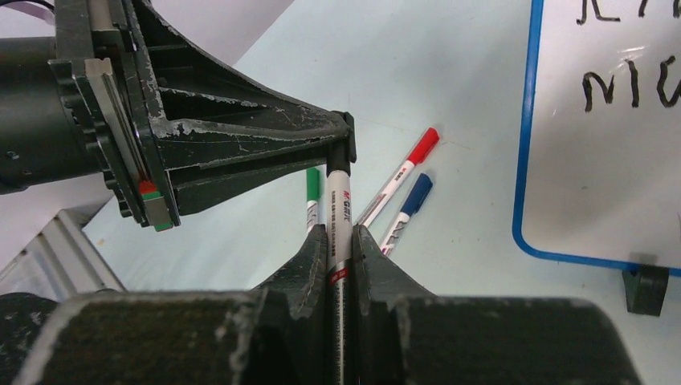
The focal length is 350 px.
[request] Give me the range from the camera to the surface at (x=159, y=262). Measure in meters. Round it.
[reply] The surface at (x=159, y=262) sits about 0.39 meters away.
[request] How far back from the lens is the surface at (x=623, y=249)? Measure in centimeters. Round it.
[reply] Its depth is about 21 centimeters.
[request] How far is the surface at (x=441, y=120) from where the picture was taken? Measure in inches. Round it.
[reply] 14 inches, roughly.
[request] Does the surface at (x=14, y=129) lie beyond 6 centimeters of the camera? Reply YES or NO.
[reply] YES
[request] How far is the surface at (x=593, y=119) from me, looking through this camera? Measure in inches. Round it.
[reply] 8 inches.
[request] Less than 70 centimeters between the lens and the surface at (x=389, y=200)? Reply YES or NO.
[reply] YES
